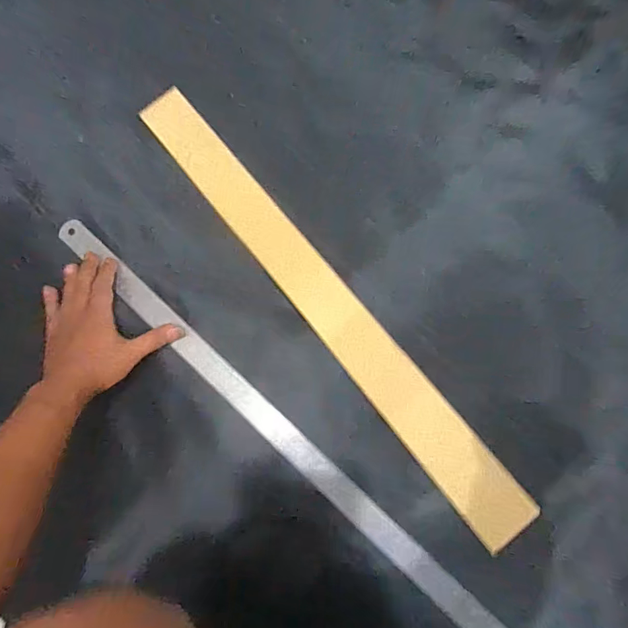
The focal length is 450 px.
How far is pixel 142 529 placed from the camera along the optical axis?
477mm

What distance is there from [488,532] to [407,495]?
8.9 centimetres

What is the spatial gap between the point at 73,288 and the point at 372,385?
13.98 inches

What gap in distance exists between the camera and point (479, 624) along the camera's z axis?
462 mm

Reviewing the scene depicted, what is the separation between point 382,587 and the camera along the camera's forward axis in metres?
0.462

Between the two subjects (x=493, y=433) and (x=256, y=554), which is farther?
(x=493, y=433)

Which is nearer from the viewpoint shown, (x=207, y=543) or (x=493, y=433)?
(x=207, y=543)

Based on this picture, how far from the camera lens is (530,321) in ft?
1.763

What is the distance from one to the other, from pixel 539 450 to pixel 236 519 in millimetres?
337

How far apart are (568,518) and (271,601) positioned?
1.039ft

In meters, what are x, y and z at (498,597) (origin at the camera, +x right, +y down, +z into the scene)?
(0.191, 0.292, 0.467)

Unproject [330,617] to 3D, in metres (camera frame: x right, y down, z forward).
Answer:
(0.017, 0.305, 0.457)

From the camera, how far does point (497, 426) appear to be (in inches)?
21.35

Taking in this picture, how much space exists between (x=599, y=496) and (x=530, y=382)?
13.0 cm

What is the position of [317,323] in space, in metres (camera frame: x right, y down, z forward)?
(0.004, 0.010, 0.510)

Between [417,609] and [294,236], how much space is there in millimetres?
412

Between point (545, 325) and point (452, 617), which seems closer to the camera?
point (452, 617)

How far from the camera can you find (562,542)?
0.467 metres

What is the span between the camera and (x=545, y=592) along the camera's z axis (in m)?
0.463

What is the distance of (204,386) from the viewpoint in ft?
1.701

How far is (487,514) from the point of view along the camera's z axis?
47.5cm
